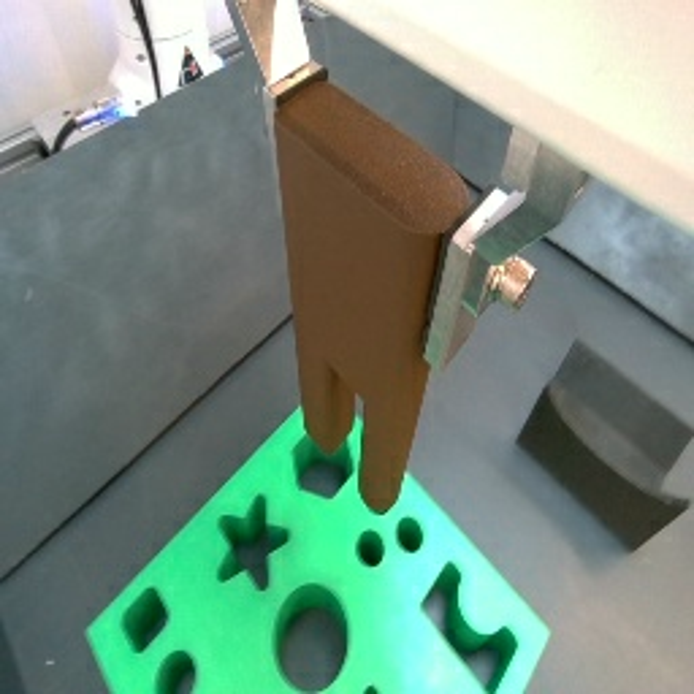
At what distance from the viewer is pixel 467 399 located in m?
0.452

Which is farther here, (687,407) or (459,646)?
(687,407)

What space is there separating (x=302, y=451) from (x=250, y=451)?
0.064m

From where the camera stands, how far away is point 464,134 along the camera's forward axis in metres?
0.637

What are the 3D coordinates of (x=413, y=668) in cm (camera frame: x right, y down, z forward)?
(5.1, 16.2, 28.6)

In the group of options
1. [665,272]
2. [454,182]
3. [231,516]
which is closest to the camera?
[454,182]

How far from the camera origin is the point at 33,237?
13.95 inches

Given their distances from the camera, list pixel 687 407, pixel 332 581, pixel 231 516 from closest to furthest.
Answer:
pixel 332 581
pixel 231 516
pixel 687 407

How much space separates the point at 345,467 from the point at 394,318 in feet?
0.910

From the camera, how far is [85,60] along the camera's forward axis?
687mm

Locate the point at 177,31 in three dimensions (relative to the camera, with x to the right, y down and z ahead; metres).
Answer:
(-0.216, -0.320, 0.562)

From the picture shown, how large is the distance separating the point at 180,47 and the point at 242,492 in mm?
479

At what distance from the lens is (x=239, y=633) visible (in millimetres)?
294

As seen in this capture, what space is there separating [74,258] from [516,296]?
38.3 cm

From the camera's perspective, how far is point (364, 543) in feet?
1.119

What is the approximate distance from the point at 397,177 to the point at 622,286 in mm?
531

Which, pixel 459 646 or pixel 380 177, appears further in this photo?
pixel 459 646

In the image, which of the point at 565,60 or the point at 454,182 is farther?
the point at 454,182

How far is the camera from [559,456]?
0.392 meters

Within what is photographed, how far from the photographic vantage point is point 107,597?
1.145 ft

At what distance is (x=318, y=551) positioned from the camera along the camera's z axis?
1.057ft

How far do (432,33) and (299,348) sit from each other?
0.135m

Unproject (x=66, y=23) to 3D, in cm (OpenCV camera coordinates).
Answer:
(-42.0, -37.8, 64.9)
